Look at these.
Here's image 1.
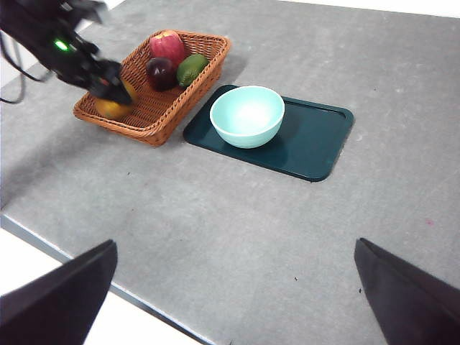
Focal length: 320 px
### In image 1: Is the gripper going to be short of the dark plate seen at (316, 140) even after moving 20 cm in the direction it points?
Yes

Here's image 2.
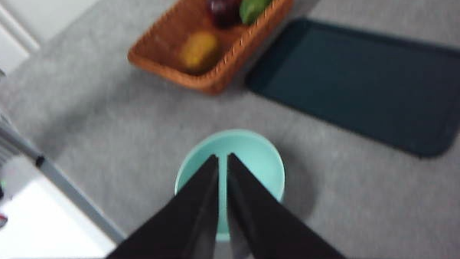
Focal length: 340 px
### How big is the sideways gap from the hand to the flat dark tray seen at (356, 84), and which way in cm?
17.6 cm to the right

